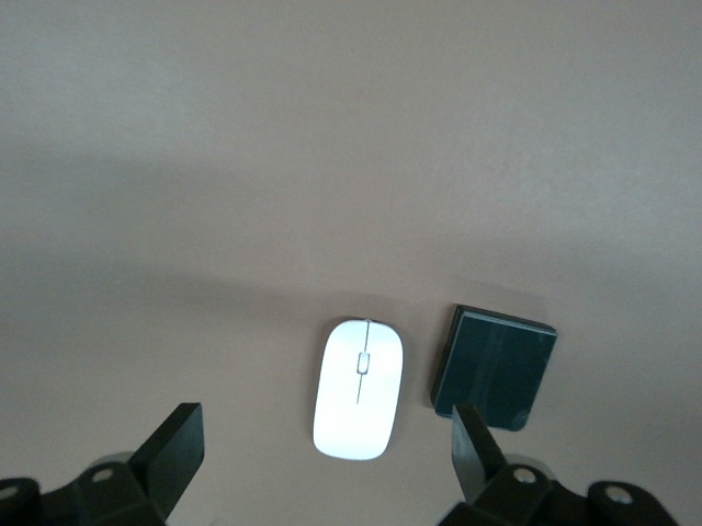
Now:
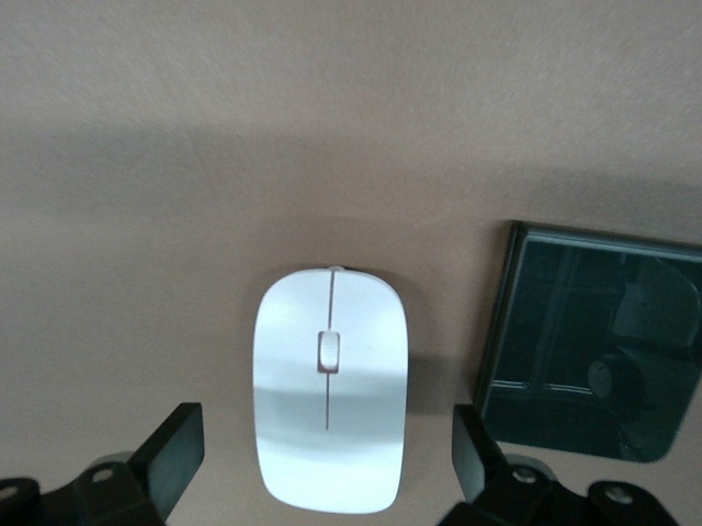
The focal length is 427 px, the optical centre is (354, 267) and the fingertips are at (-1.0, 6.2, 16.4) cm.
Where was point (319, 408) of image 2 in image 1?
[354, 392]
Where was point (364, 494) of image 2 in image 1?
[369, 445]
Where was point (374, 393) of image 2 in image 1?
[383, 387]
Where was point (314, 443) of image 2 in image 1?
[348, 412]
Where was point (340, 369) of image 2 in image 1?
[368, 373]
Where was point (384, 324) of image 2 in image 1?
[392, 351]
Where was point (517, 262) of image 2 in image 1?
[457, 326]
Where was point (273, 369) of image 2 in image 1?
[332, 370]
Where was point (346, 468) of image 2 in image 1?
[362, 428]
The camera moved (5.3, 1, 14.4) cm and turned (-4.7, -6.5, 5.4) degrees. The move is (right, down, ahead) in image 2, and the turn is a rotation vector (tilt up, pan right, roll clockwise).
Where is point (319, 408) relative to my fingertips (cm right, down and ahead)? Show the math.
Same point in image 1: (354, 392)
Lens distortion: small
Corrected for the turn = (354, 392) rotated by (4.7, 6.5, -5.4) degrees = (412, 353)
Shift in x = 412 - 319 = 93 px
Pixels from centre = 412 - 354 = 58 px
Depth = (focal length * move right - pixels from centre * move ahead) / shift = (427 * 5.3 - 58 * 14.4) / 93 = (2263.1 - 835.2) / 93 = 1427.9 / 93 = 15.4 cm
Right of the camera = (x - centre x) * depth / focal length = (319 - 354) * 15.4 / 427 = -1.3 cm
Down from the camera = (y - centre y) * depth / focal length = (408 - 267) * 15.4 / 427 = 5.1 cm
From the fingertips = (right, down, depth) - fingertips = (-1.3, 5.1, 15.4) - (-1.0, 6.2, 16.4) = (-0.3, -1.1, -1.0) cm
Between the fingers? maybe
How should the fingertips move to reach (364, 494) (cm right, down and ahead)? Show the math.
Same point in image 1: (369, 445)
Lens distortion: small
Corrected for the turn = (369, 445) rotated by (4.7, 6.5, -5.4) degrees = (432, 403)
Shift in y = 403 - 494 = -91 px
Pixels from centre = 403 - 267 = 136 px
Depth = (focal length * move down - pixels from centre * move ahead) / shift = (427 * 1 - 136 * 14.4) / (-91) = (427 - 1958.4) / (-91) = -1531.4 / (-91) = 16.8 cm
Right of the camera = (x - centre x) * depth / focal length = (364 - 354) * 16.8 / 427 = 0.4 cm
Down from the camera = (y - centre y) * depth / focal length = (494 - 267) * 16.8 / 427 = 8.9 cm
From the fingertips = (right, down, depth) - fingertips = (0.4, 8.9, 16.8) - (-1.0, 6.2, 16.4) = (1.4, 2.7, 0.4) cm
Between the fingers? no
